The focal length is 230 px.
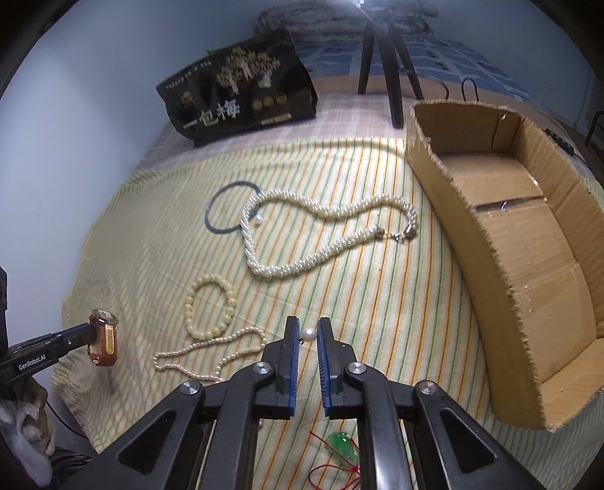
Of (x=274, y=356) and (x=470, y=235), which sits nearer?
(x=274, y=356)

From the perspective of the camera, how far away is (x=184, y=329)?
188 mm

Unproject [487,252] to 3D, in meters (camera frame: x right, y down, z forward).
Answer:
(0.095, -0.005, 0.093)

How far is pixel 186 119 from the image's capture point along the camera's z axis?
11.77 inches

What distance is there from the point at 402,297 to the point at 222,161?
28.4 cm

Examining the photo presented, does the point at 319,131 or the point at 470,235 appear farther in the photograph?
the point at 319,131

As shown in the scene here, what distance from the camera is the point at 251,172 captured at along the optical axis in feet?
0.851

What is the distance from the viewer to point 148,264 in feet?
0.781

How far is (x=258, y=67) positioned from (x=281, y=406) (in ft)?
1.177

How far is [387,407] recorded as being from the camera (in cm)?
5.7

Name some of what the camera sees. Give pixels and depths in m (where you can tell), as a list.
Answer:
- cream bead bracelet (210, 307)
- tripod (389, 56)
- thick twisted pearl necklace (321, 210)
- single white pearl (308, 335): 0.124 m
- black hair tie (219, 210)
- open cardboard box (502, 264)

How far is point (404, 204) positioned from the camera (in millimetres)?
184

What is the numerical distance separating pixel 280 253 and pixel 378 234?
8.3 cm

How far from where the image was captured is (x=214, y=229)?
9.22 inches

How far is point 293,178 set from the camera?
23.6cm

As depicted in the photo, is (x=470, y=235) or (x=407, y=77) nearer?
(x=470, y=235)

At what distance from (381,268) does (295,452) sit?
0.150 meters

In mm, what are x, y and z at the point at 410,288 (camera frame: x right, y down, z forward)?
(76, 19, 154)
